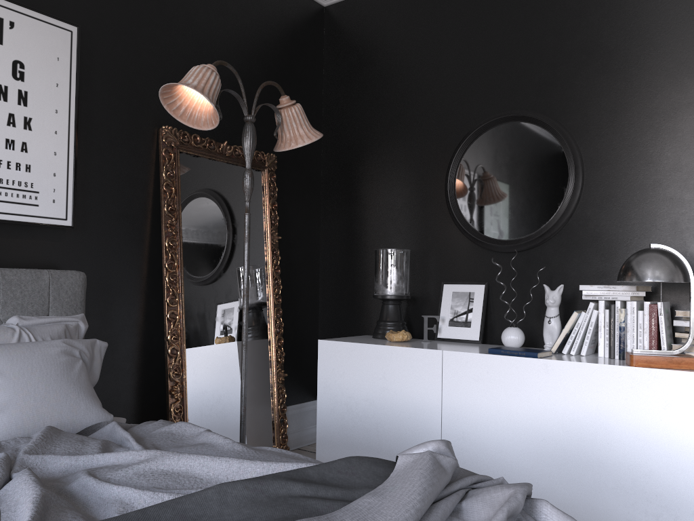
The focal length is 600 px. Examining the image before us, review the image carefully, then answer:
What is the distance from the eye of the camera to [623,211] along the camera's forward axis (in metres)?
3.51

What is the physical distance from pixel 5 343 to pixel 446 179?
285 cm

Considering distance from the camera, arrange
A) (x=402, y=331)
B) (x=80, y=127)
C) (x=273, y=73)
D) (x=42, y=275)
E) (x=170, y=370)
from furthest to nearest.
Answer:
(x=273, y=73), (x=402, y=331), (x=170, y=370), (x=80, y=127), (x=42, y=275)

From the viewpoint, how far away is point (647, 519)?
9.18 ft

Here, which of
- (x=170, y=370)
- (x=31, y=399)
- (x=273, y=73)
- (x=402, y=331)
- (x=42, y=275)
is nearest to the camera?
(x=31, y=399)

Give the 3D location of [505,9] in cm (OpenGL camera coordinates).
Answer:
(105, 174, -398)

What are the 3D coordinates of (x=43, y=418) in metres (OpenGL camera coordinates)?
(-1.14, -0.55, -2.25)

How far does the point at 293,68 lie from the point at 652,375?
3.29 meters

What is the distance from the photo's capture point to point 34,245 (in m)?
3.04

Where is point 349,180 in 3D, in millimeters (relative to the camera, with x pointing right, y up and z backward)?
(19, 719, -4711)

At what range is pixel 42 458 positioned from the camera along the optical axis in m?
1.77

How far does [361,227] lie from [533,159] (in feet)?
4.58

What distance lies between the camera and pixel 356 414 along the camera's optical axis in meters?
3.80

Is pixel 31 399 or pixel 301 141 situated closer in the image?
pixel 31 399

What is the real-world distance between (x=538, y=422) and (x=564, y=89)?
2044 mm

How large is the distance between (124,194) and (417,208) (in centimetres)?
200

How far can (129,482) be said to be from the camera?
1.63 metres

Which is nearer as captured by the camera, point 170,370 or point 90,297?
point 90,297

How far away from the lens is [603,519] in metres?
2.91

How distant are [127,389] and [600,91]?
330 centimetres

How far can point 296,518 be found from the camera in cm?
138

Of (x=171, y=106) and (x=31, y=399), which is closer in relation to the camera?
(x=31, y=399)

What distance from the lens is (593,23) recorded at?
3645 millimetres
